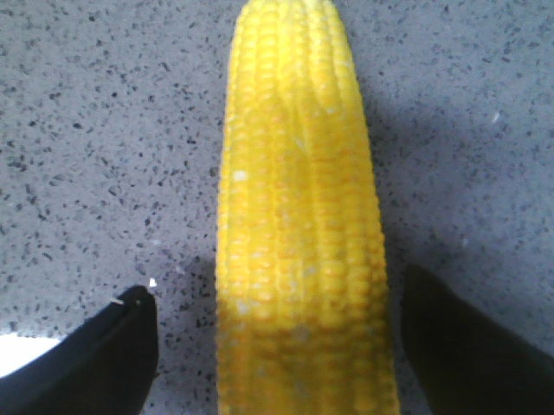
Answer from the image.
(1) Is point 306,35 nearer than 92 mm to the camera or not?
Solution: No.
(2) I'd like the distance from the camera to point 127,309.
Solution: 98 mm.
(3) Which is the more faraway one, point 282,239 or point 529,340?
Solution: Point 529,340.
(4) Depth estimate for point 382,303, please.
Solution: 114 mm.
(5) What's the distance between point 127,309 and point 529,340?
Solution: 142 mm.
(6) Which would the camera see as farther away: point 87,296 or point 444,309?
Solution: Point 87,296.
